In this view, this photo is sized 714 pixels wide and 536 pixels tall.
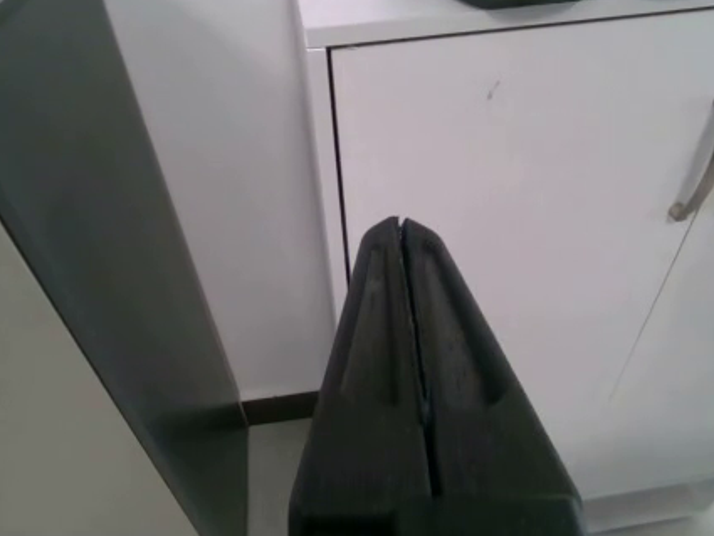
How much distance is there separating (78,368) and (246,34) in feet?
0.85

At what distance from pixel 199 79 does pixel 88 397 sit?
24.6cm

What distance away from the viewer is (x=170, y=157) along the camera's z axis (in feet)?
1.53

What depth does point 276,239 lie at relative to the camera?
546 mm

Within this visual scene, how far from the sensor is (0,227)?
0.25 m

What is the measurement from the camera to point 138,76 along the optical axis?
16.42 inches

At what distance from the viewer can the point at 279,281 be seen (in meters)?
0.58

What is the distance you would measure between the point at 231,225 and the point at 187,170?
0.07m

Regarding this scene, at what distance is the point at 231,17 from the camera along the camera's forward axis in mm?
393

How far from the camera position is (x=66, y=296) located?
0.28 metres

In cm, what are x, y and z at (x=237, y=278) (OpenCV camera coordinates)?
(-12.5, 1.1, 57.5)

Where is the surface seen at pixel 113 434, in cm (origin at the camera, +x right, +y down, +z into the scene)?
(-16.7, 11.4, 37.5)

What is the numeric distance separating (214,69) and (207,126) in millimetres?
51

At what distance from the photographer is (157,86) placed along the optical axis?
0.42 m

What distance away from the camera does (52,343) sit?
30.4 centimetres

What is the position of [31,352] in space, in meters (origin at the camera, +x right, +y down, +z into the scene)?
(-0.184, 0.047, 0.307)
